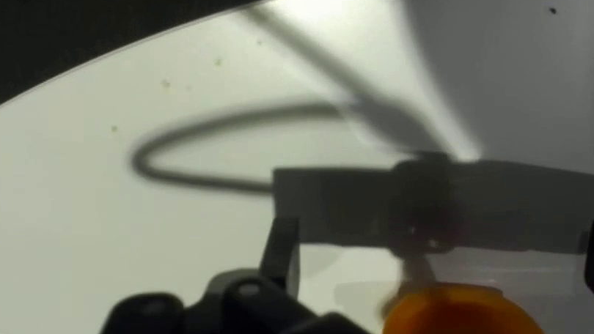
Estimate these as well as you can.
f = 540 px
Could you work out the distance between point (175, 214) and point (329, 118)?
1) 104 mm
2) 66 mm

2

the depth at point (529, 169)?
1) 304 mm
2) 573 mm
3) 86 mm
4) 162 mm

4

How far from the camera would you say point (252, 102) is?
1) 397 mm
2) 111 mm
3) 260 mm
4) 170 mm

4

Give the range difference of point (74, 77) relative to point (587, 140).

23 mm.

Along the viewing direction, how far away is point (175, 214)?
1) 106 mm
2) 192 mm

2

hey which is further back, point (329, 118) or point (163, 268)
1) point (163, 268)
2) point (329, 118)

1

